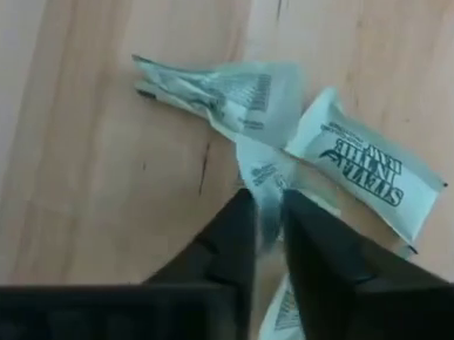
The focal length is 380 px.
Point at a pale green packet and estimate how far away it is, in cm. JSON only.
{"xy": [368, 164], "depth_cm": 13.6}
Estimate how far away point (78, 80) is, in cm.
12.9
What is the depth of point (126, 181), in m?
0.13
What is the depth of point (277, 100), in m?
0.14
